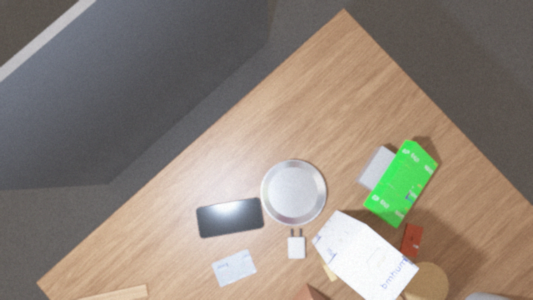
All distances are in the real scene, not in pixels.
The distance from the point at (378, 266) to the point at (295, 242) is 24.5cm.
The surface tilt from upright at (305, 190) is 90°.
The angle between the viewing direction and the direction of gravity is 4°.
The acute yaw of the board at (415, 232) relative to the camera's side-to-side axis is 74°.
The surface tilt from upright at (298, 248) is 89°.
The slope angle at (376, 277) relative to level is 0°.
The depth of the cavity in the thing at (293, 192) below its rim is 1.1cm.
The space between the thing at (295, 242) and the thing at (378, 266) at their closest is 1.6cm.
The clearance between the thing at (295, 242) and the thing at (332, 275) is 2.4cm.
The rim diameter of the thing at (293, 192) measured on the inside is 14.0cm.
